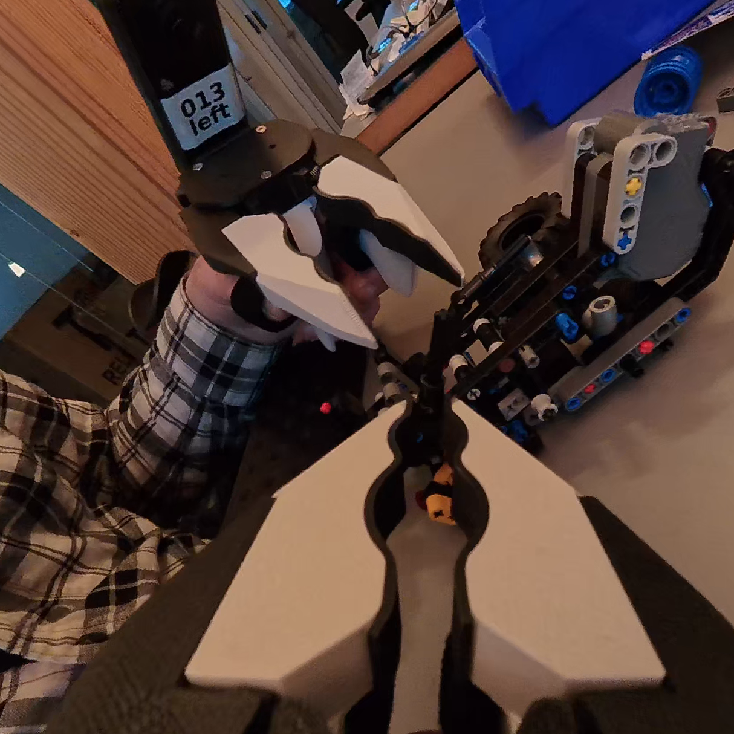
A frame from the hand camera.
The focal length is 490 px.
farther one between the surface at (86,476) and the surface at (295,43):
The surface at (295,43).
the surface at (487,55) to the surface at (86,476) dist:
18.2 inches.
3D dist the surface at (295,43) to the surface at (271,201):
244.4 inches.
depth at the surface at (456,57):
24.9 inches.
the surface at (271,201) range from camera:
10.8 inches.
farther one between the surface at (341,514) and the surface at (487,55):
The surface at (487,55).
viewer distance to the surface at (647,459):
6.3 inches.
